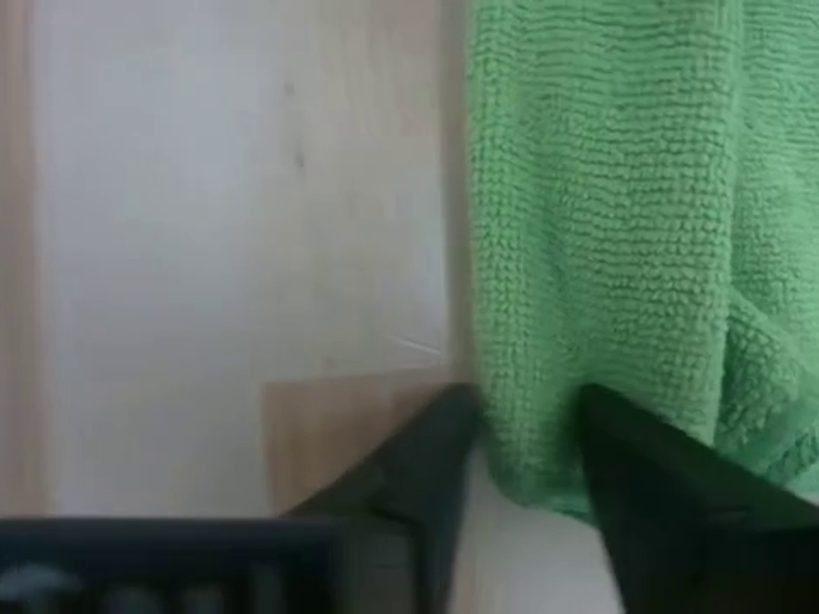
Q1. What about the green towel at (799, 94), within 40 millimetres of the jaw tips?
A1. no

